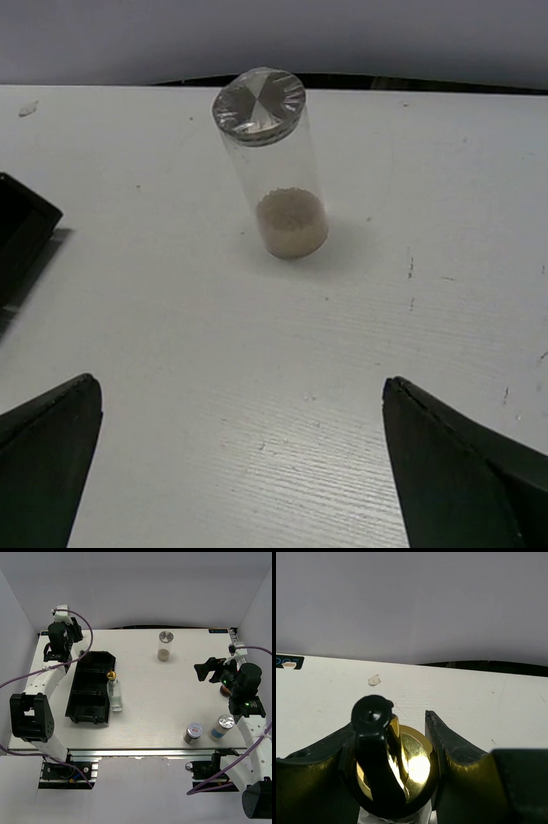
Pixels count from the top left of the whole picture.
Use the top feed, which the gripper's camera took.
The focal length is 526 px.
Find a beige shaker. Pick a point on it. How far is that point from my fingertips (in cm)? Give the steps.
Where the fingertips would meet: pixel (241, 386), depth: about 14.9 cm
Beige shaker: pixel (271, 161), depth: about 39.0 cm
Ahead = object depth - fingertip depth = 39.0 - 14.9 = 24.1 cm
Right of the fingertips: about 1.2 cm
Down from the fingertips: about -14.1 cm
Distance = sqrt(ahead^2 + right^2 + down^2) = sqrt(24.1^2 + 1.2^2 + (-14.1)^2) = 27.9 cm
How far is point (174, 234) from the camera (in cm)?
54.0
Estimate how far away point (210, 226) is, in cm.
53.5
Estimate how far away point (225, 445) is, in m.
0.417
